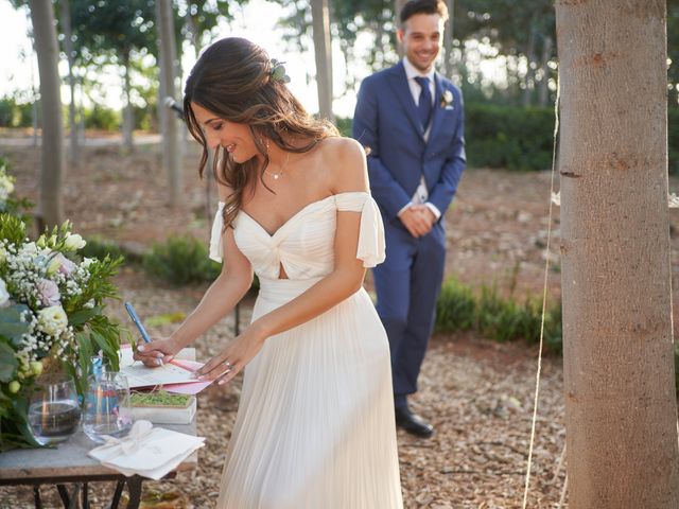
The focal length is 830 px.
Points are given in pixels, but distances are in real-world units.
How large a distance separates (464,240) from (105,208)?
226 inches

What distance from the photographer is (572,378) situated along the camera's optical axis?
274 cm

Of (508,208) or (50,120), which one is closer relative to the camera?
(50,120)

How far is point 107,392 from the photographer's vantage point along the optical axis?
82.6 inches

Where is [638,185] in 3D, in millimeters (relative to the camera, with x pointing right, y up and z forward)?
(913, 212, 2523)

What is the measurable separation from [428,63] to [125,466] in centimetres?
323

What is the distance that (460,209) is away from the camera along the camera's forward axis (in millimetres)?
12719

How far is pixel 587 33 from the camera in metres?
2.50

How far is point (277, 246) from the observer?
2846 millimetres

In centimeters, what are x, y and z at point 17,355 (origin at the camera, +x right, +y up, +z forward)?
(-76, -24, 194)

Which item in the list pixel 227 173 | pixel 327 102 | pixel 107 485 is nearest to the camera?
pixel 227 173

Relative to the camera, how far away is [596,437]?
271 cm

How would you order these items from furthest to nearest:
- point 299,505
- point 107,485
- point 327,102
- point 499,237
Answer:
point 499,237, point 327,102, point 107,485, point 299,505

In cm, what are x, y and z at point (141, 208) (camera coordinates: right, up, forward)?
(-307, 72, 1282)

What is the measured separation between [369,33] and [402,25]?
25367 millimetres

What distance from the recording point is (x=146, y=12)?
59.4 feet

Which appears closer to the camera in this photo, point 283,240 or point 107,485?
point 283,240

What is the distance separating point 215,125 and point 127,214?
1002 cm

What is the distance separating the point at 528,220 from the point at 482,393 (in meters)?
6.71

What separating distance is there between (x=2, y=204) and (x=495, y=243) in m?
6.75

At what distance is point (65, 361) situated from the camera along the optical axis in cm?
213

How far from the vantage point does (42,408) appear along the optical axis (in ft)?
6.61

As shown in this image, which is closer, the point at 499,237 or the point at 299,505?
the point at 299,505
